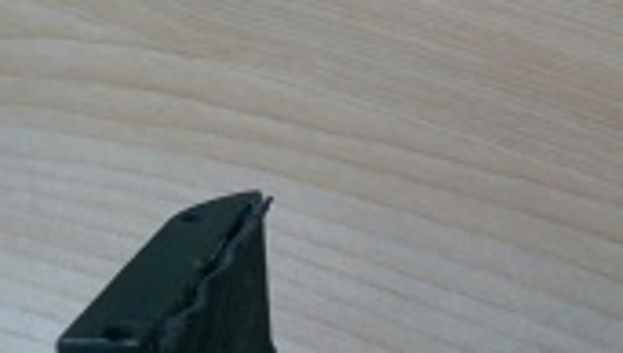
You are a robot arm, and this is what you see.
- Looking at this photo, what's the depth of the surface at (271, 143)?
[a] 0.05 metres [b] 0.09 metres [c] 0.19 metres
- [c]
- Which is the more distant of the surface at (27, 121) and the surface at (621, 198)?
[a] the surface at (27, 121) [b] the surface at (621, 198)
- [a]
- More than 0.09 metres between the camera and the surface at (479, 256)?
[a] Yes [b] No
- [a]
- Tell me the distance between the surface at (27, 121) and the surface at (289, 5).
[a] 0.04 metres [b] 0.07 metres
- [b]
